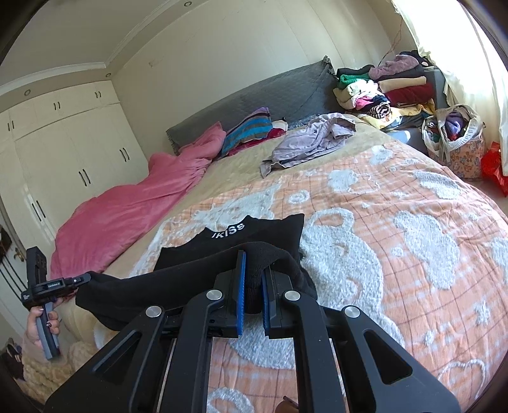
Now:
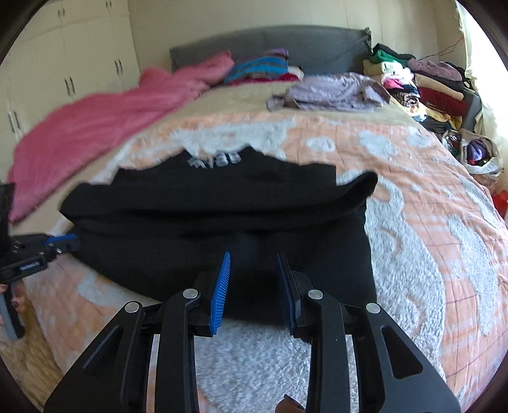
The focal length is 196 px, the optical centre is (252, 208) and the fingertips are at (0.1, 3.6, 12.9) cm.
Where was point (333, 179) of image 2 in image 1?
[301, 224]
